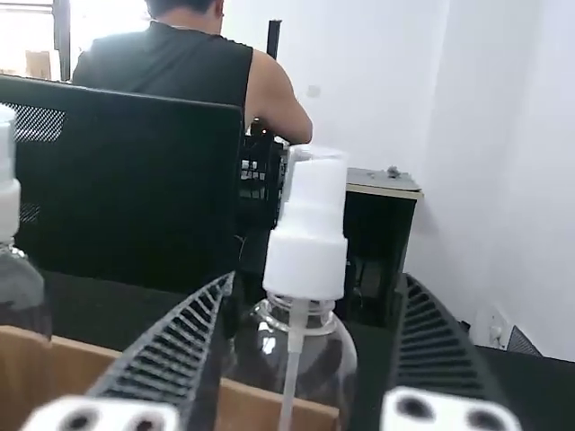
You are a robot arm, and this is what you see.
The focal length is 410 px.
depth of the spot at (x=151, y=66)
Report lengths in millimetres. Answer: 773 millimetres
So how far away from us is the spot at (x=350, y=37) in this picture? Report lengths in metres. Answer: 1.742 metres
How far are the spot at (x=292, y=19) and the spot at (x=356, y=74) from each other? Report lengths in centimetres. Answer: 36.9 centimetres
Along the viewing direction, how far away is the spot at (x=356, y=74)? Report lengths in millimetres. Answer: 1769 millimetres
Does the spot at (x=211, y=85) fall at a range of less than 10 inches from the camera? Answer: No
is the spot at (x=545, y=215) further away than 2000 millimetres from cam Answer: No
